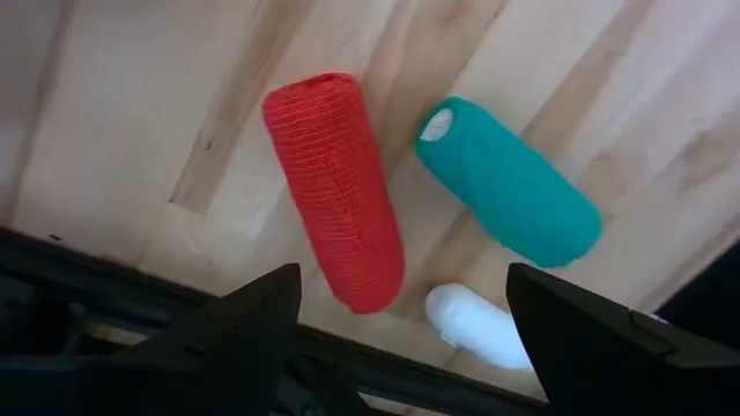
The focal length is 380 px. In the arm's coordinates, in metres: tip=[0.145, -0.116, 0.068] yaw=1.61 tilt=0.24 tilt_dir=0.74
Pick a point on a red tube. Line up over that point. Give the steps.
Red tube: at (335, 184)
Going straight down, the gripper lands at: (381, 201)
Gap right in the picture ≈ -0.017 m
Gap up in the picture ≈ 0.011 m
Picture right, in the arm's axes = (cos(yaw), sin(yaw)) = (cos(1.61), sin(1.61)) = (-0.039, 0.999)
Picture up, in the arm's axes = (-sin(yaw), cos(yaw)) = (-0.999, -0.039)
Move = gap right × picture right + gap up × picture up = -0.017 × (-0.039, 0.999) + 0.011 × (-0.999, -0.039) = (-0.010, -0.017) m
Target = tip + move = (0.145, -0.116) + (-0.010, -0.017) = (0.135, -0.133) m
Distance to move = √((-0.010)² + (-0.017)²) = 0.01972 m
Lined up to begin with (within 0.02 m)? 0.01972 < 0.02, so yes
